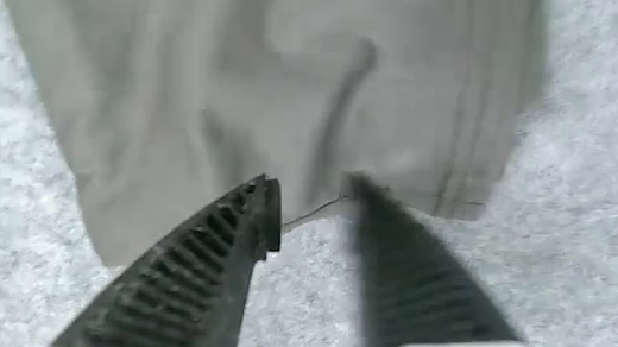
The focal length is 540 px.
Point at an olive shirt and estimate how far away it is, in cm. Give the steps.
Pixel: (272, 21)
Edges: (26, 54), (542, 54)
Apparent span = 542 − 26 = 516 px
Real span ≈ 19.2 cm
Distance = focal length × real span ÷ apparent span = 540 × 19.2 ÷ 516 = 20.1 cm
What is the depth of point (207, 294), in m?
0.095
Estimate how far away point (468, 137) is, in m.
0.215
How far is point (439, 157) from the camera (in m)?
0.218
